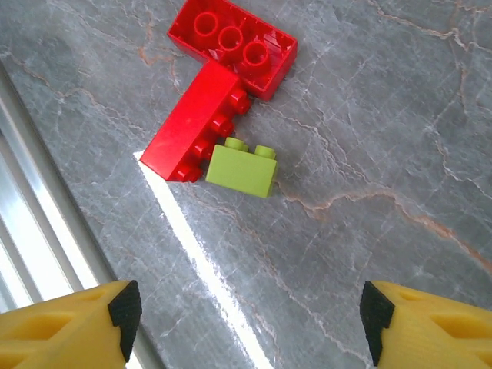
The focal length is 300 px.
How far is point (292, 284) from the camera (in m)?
0.173
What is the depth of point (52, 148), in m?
0.196
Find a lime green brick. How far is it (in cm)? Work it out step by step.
Pixel: (238, 169)
Edge pixels: (212, 158), (275, 175)
Size in the image = sqrt((275 - 212)**2 + (175 - 158)**2) = 65 px
True size ~ 3.2 cm
Distance = focal length * true size / size in the image = 300 * 3.2 / 65 = 14.8 cm
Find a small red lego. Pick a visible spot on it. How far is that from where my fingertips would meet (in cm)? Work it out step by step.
Where the fingertips would meet: pixel (250, 295), depth ~ 9.3 cm
Small red lego: pixel (214, 98), depth ~ 14.9 cm
Forward = object depth - fingertip depth = 14.9 - 9.3 = 5.6 cm
Right of the fingertips ~ -1.8 cm
Down from the fingertips ~ -7.7 cm
Distance = sqrt(forward**2 + right**2 + down**2) = sqrt(5.6**2 + (-1.8)**2 + (-7.7)**2) = 9.7 cm
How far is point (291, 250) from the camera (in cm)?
17.4
